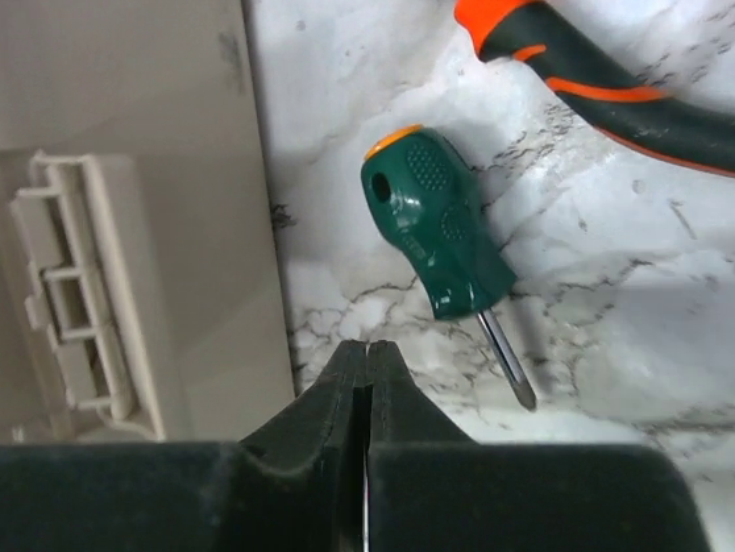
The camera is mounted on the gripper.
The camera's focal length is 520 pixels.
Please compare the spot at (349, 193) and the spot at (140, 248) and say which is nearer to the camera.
spot at (140, 248)
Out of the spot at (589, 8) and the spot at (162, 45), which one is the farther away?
spot at (162, 45)
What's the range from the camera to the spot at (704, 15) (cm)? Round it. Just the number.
12
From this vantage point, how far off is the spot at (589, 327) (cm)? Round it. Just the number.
15
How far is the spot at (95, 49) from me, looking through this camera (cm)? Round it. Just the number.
17
